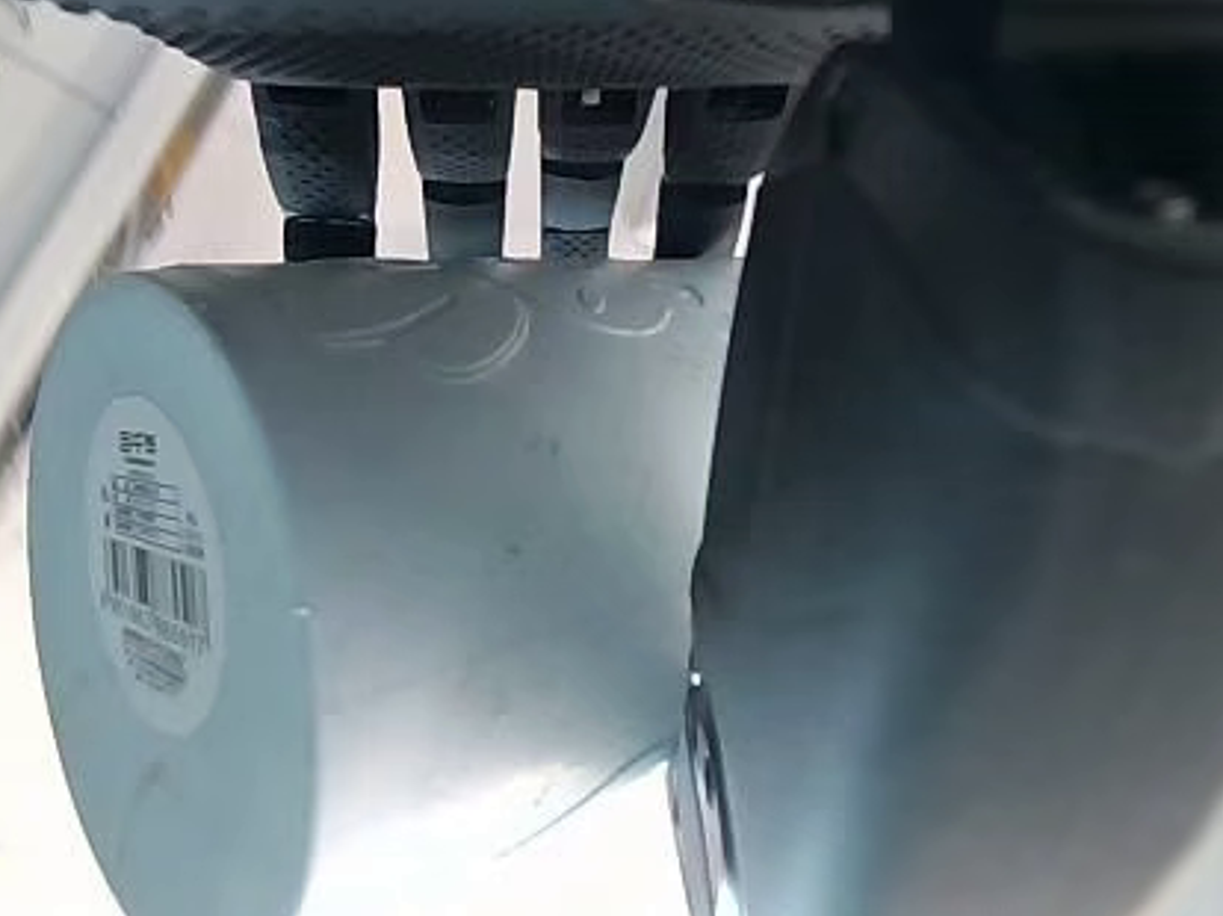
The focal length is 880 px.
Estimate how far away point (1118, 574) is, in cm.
4.8
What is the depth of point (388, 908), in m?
0.08
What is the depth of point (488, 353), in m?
0.09
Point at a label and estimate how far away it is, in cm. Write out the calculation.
Location: (160, 583)
Edge pixels: (132, 400), (180, 734)
Span in pixels = √((180 − 132)² + (734 − 400)²) = 337 px
Physical span ≈ 3.5 cm
Depth = focal length × physical span ÷ span in pixels = 880 × 3.5 ÷ 337 = 9.1 cm
